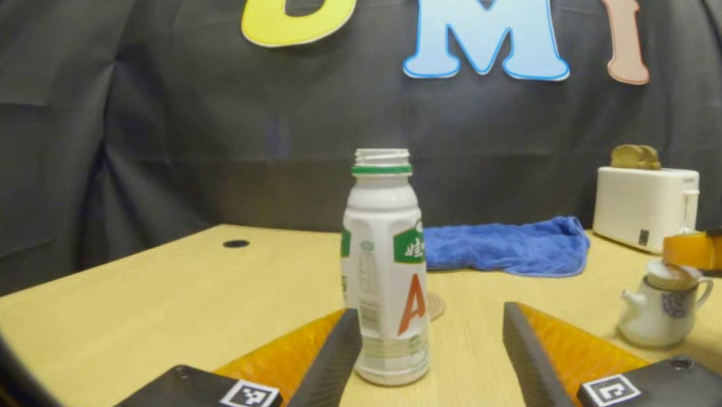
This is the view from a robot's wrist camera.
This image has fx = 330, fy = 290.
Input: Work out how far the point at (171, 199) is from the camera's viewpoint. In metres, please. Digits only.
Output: 0.803
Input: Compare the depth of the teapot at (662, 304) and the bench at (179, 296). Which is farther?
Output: bench
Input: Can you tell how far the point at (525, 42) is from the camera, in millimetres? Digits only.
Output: 553
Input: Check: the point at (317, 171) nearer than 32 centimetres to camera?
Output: nope
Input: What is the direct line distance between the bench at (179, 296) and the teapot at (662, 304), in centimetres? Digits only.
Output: 53.9
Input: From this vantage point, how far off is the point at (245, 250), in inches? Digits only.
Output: 23.8
